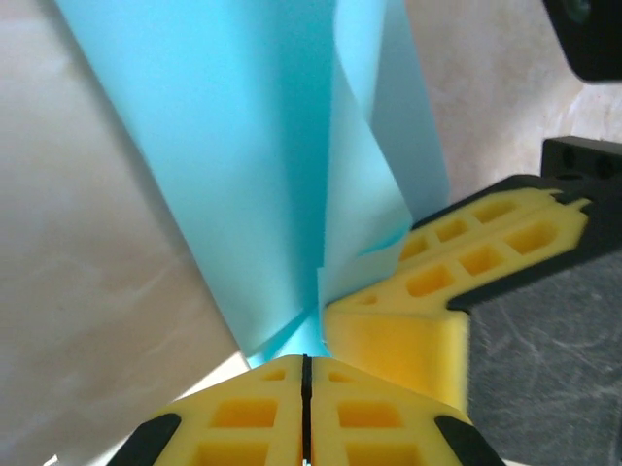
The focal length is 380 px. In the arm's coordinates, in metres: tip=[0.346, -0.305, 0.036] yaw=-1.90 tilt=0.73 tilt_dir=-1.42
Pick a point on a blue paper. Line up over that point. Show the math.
Blue paper: at (264, 111)
Going straight down, the gripper lands at: (265, 349)
Offset right in the image ≈ 0.000 m
Offset up in the image ≈ 0.065 m
Image right, in the arm's axes = (cos(yaw), sin(yaw)) = (cos(-1.90), sin(-1.90)) = (-0.323, -0.946)
Image up, in the arm's axes = (-sin(yaw), cos(yaw)) = (0.946, -0.323)
Move = offset right × image right + offset up × image up = 0.000 × (-0.323, -0.946) + 0.065 × (0.946, -0.323) = (0.061, -0.021) m
New position = tip + move = (0.346, -0.305) + (0.061, -0.021) = (0.407, -0.326) m
Length of the move = √(0.061² + (-0.021)²) = 0.065 m
Already lined up (within 0.02 m)? 0.065 ≥ 0.02, so no
